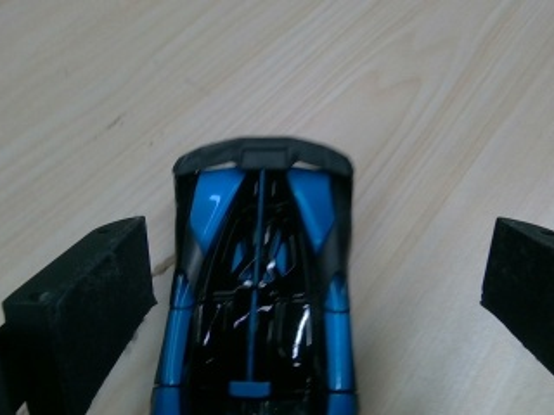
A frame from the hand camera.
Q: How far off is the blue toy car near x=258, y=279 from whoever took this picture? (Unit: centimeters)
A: approx. 11.9cm
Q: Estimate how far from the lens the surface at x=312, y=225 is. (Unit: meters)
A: approx. 0.123m
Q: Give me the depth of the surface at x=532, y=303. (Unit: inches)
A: approx. 3.1in
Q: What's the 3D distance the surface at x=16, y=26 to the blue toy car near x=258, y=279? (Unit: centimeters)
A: approx. 24.0cm
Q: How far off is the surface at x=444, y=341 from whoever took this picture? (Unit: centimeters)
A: approx. 14.1cm
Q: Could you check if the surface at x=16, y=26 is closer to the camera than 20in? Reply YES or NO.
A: YES
